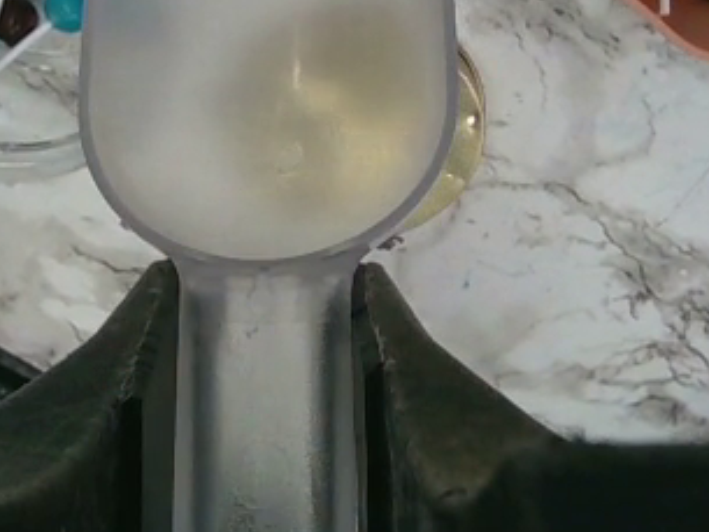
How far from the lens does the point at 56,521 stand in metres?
0.06

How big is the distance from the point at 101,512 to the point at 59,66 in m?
0.23

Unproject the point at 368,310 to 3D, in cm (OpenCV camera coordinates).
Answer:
(0.2, 0.5, 11.9)

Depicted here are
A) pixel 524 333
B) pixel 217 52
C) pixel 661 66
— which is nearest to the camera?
pixel 217 52

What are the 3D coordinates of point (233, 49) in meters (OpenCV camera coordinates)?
(-0.017, -0.031, 0.129)

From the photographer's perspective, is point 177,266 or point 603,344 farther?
point 603,344

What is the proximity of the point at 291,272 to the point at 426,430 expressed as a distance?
0.177 feet

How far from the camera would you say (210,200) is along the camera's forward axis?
5.11 inches

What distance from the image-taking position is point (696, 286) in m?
0.36

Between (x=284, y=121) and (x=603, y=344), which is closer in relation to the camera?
(x=284, y=121)

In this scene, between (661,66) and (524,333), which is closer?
(661,66)

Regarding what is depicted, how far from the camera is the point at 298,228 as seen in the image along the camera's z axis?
0.13 m

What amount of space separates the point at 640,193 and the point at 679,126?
0.03 metres

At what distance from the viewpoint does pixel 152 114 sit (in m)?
0.13

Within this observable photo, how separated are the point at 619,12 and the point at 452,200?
0.08 metres

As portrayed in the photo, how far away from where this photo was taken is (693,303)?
1.201 ft

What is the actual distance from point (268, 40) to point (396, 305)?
0.138 feet

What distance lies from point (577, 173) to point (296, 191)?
0.678 ft

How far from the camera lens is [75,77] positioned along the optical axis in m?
0.28

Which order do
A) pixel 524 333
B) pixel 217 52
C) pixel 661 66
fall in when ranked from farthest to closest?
pixel 524 333 → pixel 661 66 → pixel 217 52

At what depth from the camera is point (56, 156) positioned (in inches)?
11.65

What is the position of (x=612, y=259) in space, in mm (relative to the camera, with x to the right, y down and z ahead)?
(96, -3, 346)

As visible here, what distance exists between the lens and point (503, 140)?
30.5cm
